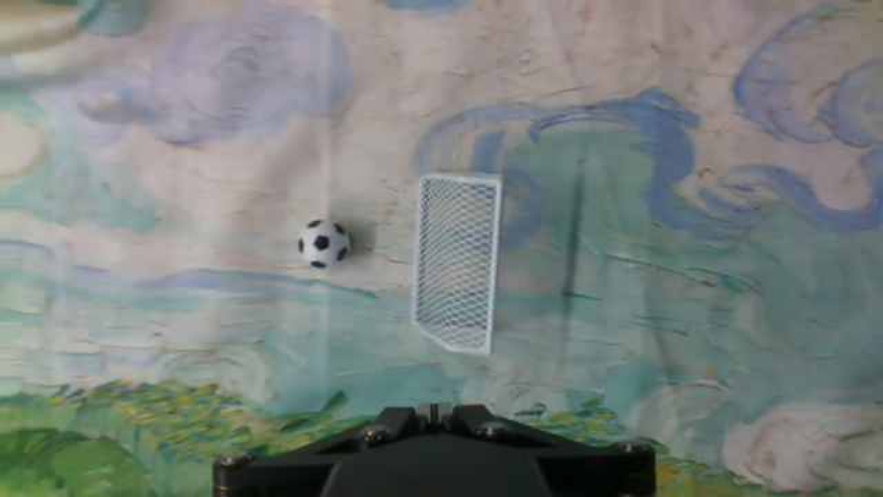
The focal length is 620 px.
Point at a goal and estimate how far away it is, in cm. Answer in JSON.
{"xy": [458, 262], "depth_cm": 44.4}
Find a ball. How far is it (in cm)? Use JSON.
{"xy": [323, 242], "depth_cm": 42.0}
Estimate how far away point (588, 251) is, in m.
0.434
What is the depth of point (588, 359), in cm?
44.1
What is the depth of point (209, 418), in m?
0.474
